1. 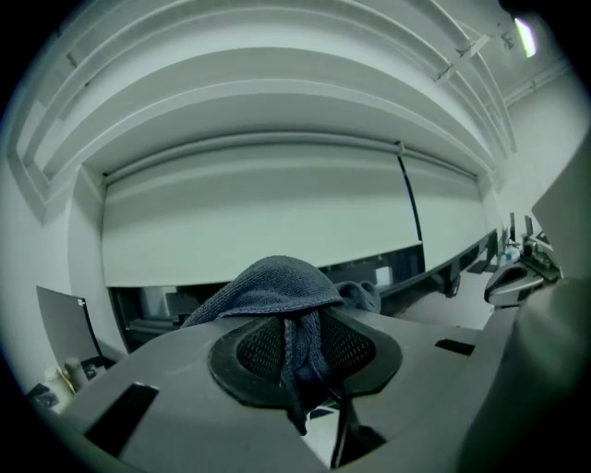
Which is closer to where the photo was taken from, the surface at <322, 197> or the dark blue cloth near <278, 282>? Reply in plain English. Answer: The dark blue cloth near <278, 282>, by the look of it.
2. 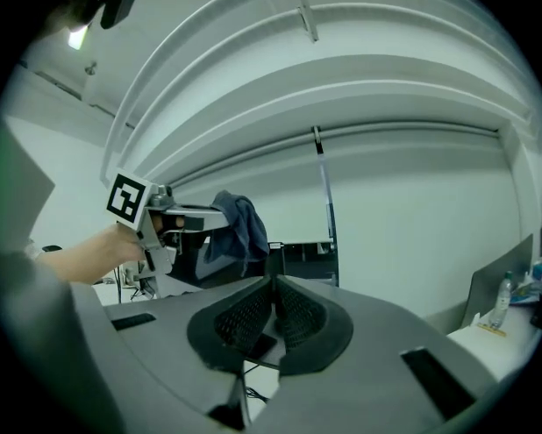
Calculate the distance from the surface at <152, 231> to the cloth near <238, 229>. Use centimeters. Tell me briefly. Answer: roughly 12.9 cm
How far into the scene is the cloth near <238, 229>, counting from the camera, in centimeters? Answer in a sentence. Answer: That's 21.5 cm.
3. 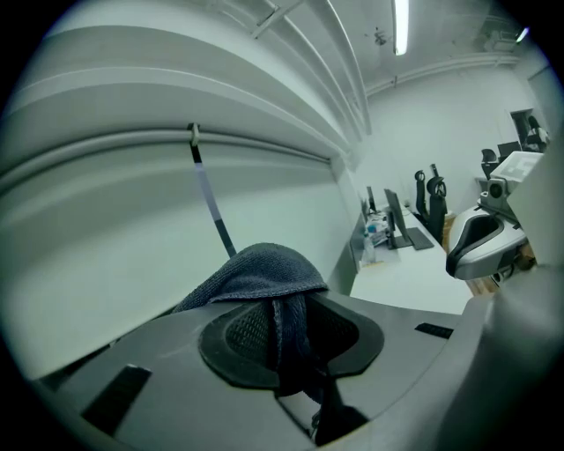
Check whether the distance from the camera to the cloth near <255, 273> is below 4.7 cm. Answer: No
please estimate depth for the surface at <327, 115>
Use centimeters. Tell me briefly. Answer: Somewhere near 119.8 cm.
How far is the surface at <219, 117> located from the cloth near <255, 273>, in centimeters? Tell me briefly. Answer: 68.3 cm
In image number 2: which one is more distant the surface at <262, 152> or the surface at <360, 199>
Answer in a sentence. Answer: I'd go with the surface at <262, 152>.
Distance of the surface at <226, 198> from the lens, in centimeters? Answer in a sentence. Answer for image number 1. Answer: The depth is 50.6 cm.
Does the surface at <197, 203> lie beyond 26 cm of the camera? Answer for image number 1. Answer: Yes
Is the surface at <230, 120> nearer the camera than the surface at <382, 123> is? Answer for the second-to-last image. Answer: No
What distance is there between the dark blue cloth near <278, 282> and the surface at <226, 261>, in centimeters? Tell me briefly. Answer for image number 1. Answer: About 46.8 cm apart.
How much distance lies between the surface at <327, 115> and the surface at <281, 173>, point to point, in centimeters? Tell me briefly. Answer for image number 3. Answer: About 104.4 cm.
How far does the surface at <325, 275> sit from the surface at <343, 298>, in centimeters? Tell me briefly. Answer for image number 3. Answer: 102.7 cm or so.
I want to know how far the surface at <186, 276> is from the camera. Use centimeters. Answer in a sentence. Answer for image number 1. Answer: I'd estimate 44.8 cm.
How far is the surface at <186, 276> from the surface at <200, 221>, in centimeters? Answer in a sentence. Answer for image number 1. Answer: I'd say 22.5 cm.
